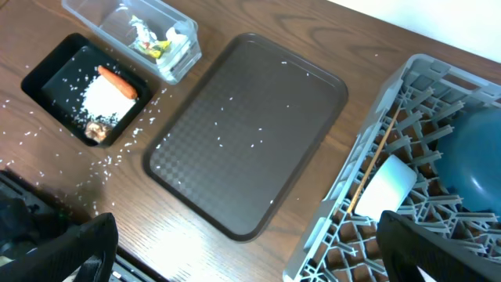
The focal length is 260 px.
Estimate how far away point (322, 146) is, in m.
0.532
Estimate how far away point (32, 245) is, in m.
0.440
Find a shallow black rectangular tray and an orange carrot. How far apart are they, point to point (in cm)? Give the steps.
Shallow black rectangular tray: at (72, 61), depth ≈ 63.6 cm
Orange carrot: at (124, 87), depth ≈ 57.6 cm
Difference across the image ≈ 18.0 cm
Depth difference = 63.6 − 57.6 = 6.0 cm
Straight-line distance = √(difference across the image² + depth difference²) = √(18.0² + 6.0²) = 19.0 cm
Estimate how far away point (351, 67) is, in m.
0.578
